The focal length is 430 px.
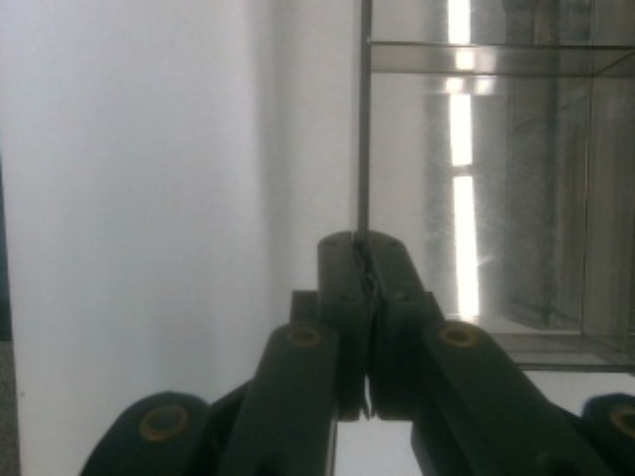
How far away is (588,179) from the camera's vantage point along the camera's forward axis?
197 mm

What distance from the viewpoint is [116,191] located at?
18.9 cm

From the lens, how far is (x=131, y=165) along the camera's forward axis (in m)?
0.188

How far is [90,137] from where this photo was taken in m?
0.187

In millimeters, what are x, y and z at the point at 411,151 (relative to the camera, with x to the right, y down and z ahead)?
(42, -38, 192)

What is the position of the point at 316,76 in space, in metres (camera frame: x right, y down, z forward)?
(0.000, -0.071, 0.188)

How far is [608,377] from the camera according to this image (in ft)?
0.655

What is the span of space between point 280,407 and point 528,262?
0.572 feet

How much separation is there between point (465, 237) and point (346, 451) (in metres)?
0.113

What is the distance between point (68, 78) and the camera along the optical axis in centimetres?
18.5

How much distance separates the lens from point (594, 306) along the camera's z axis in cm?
20.1

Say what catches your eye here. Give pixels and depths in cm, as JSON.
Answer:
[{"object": "box", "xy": [542, 199], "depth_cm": 19.6}]

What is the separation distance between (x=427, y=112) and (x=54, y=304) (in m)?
0.186

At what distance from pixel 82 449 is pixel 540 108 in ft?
0.849

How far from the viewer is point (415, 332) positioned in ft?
0.259
